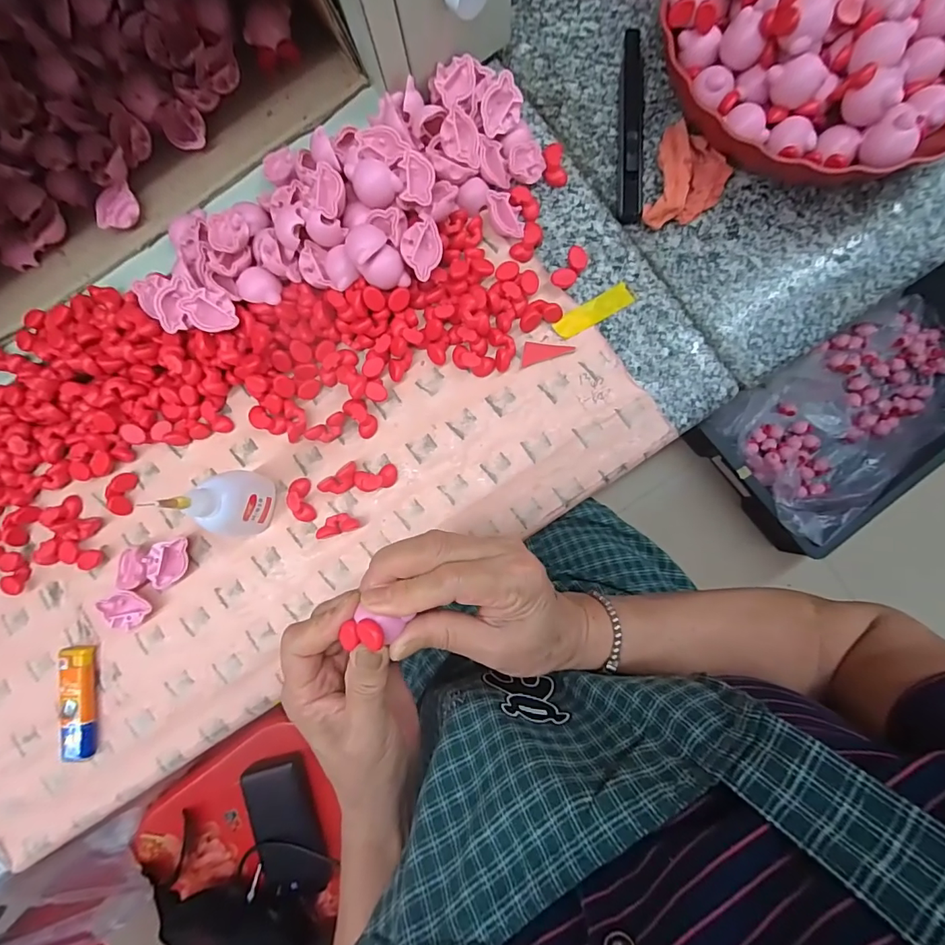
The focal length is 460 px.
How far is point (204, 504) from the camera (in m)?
0.283
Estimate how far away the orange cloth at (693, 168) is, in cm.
33.5
